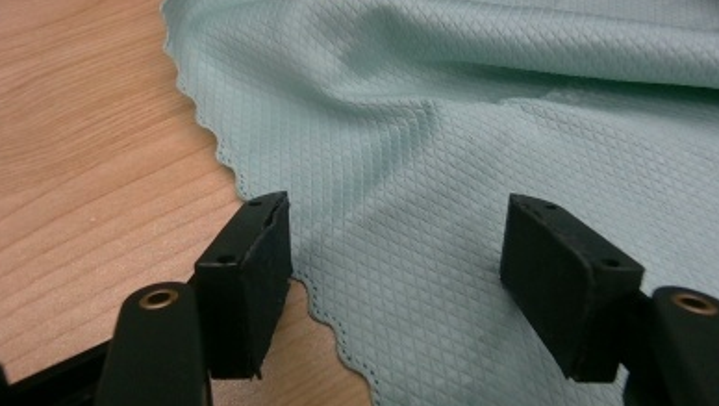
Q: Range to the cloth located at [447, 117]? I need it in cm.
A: 12
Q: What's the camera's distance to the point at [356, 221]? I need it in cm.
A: 10
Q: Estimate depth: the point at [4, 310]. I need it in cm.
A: 10
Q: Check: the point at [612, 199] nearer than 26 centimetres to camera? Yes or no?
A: yes
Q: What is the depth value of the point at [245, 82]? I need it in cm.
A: 13
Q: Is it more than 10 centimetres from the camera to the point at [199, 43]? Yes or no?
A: yes
